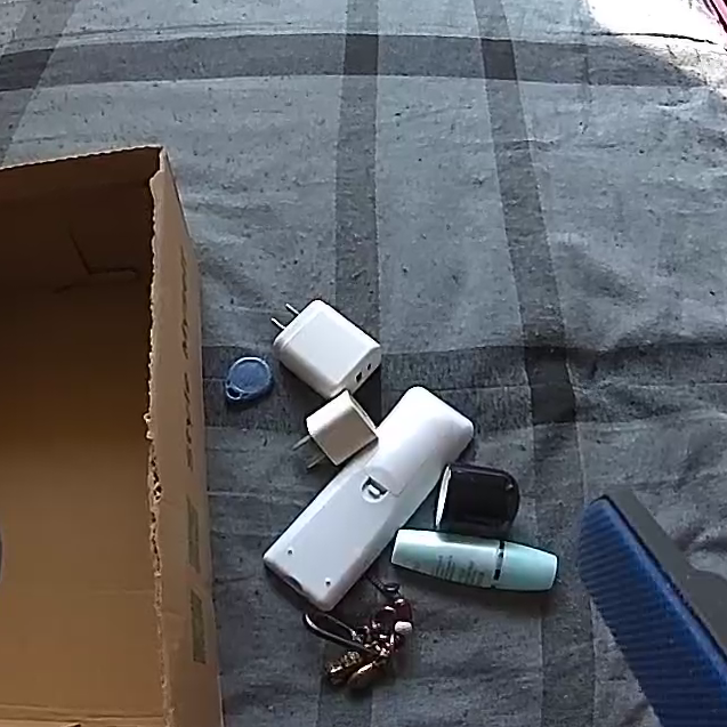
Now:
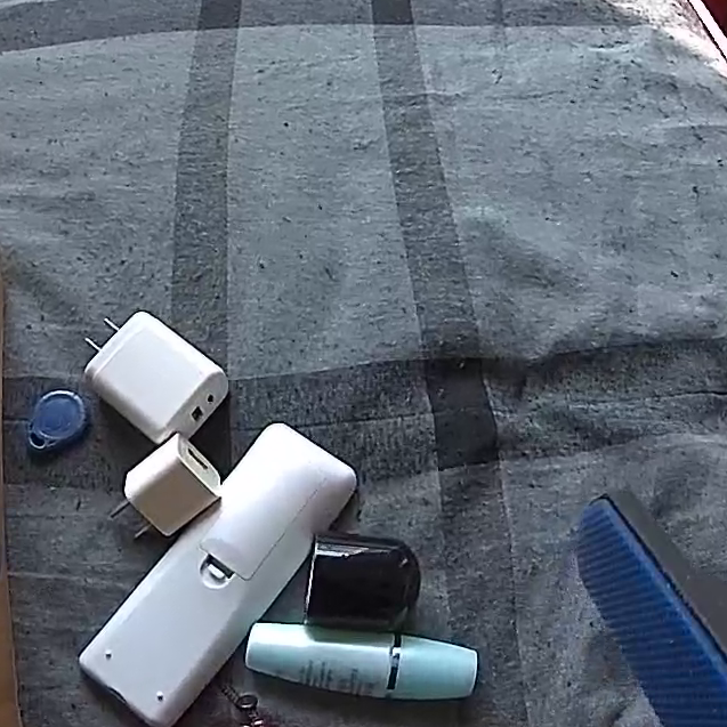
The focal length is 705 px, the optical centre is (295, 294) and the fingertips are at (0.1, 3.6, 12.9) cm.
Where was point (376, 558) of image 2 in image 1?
[491, 481]
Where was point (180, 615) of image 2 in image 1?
[346, 522]
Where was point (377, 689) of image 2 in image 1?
[486, 580]
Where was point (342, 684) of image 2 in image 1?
[462, 575]
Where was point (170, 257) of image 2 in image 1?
[333, 259]
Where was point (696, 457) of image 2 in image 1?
[720, 427]
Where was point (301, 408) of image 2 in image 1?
[435, 376]
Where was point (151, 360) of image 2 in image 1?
[326, 336]
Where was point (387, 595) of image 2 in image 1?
[496, 510]
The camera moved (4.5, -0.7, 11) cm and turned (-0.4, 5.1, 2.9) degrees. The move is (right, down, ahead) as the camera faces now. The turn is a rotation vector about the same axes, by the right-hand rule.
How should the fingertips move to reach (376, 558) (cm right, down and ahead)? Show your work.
In image 1: (491, 481)
Lens distortion: large, but it has little effect on this depth
With the camera's turn undone = (491, 481) rotated by (0.4, -5.1, -2.9) degrees = (433, 464)
Shift in y = 464 - 558 = -94 px
Pixels from centre = 464 - 294 = 170 px
Depth = (focal length × move down - pixels from centre × move ahead) / shift = (705 × (-0.7) - 170 × 11) / (-94) = (-493.5 - 1870) / (-94) = -2363.5 / (-94) = 25.1 cm
Right of the camera ≈ 3.0 cm
Down from the camera ≈ 9.9 cm
Offset = (right, down, depth) - fingertips = (3.0, 9.9, 25.1) - (0.1, 3.6, 12.9) = (2.9, 6.3, 12.2) cm
If I closed now, would that point be between the fingertips? no
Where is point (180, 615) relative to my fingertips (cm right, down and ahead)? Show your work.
In image 1: (346, 522)
Lens distortion: too large to triangulate
Depth by eye ≈ 24.8 cm
Right of the camera ≈ -4.4 cm
Down from the camera ≈ 12.3 cm
Offset = (right, down, depth) - fingertips = (-4.4, 12.3, 24.8) - (0.1, 3.6, 12.9) = (-4.5, 8.7, 11.9) cm
If I closed now, would that point be between the fingertips? no
